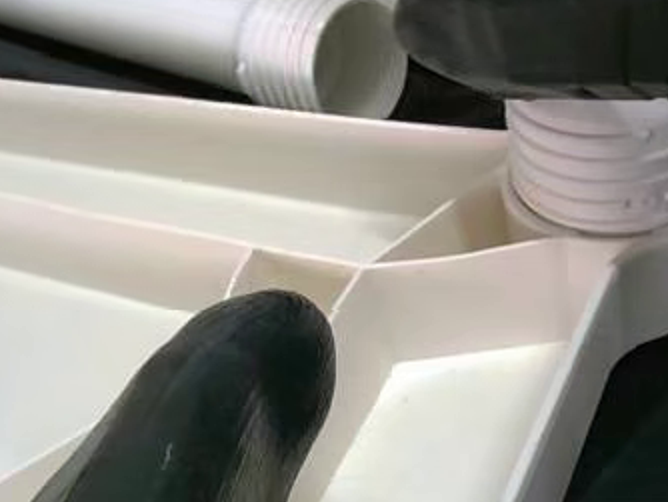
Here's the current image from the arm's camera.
### For point x=117, y=471 and point x=621, y=193, whose distance to the camera is larger?
point x=621, y=193

### Does point x=541, y=127 or point x=323, y=215 sit farther from the camera?
point x=323, y=215

### Does the camera see point x=565, y=281 at a greater distance than point x=153, y=479? Write 1 for yes and 0 for no.
1

### How much is the distance from point x=565, y=281 to point x=117, y=471? [inches] Roughly is fine.
5

### Can you tell how far point x=575, y=23 is from the camera? [inches] Roughly is fine.
5

### I'd like to know the distance between point x=621, y=193 and point x=541, y=127. [inches] Roughly is fine.
1

